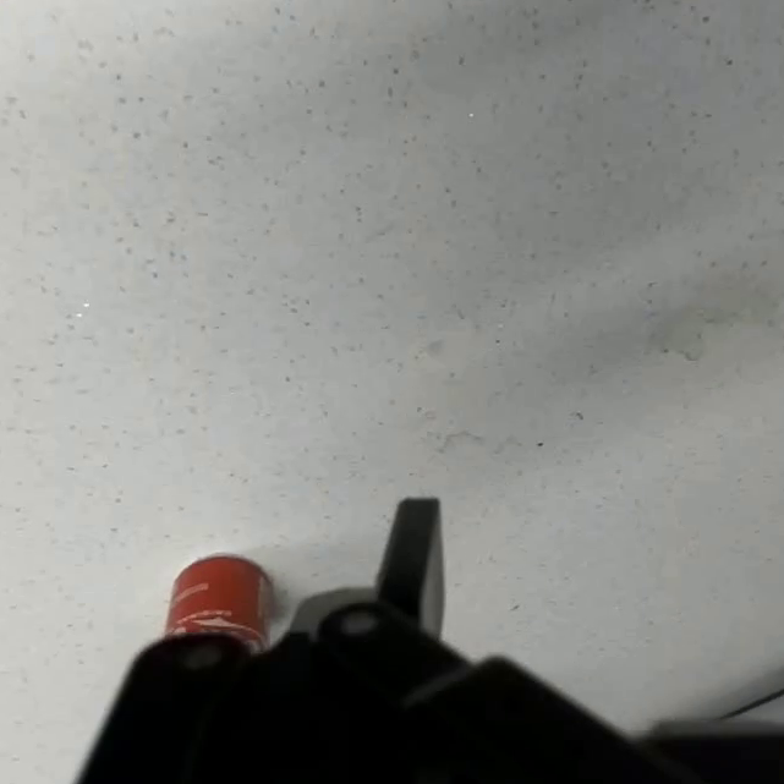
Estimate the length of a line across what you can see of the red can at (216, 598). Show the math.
Real span: about 5.5 cm
Opposite edges: (172, 590), (267, 609)
Span in pixels = sqrt((267 - 172)^2 + (609 - 590)^2) = 97 px
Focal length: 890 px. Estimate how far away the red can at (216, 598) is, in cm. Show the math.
Depth = focal length * real span / span in pixels = 890 * 5.5 / 97 = 50.5 cm
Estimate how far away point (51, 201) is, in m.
0.414
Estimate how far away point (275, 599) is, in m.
0.553
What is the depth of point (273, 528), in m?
0.528
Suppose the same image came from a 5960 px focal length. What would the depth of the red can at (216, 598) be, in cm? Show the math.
Depth = focal length * real span / span in pixels = 5960 * 5.5 / 97 = 337.9 cm
